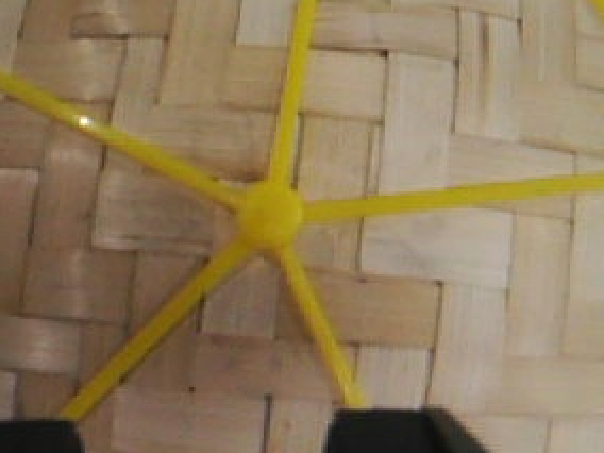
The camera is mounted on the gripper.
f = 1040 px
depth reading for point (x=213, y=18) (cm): 24.3
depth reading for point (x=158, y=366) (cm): 23.0
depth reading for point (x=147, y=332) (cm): 23.0
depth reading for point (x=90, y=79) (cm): 23.9
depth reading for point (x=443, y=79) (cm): 24.6
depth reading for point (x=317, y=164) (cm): 23.4
